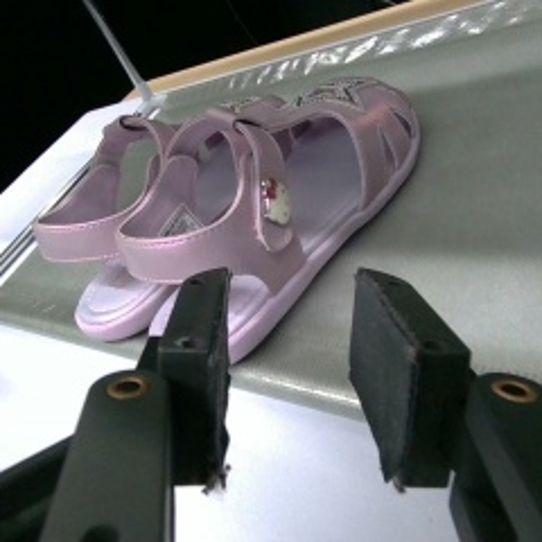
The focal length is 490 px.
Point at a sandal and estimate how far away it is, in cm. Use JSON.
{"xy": [301, 197], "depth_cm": 24.3}
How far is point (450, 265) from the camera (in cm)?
17.9
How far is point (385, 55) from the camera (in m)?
0.314
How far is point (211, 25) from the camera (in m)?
1.536
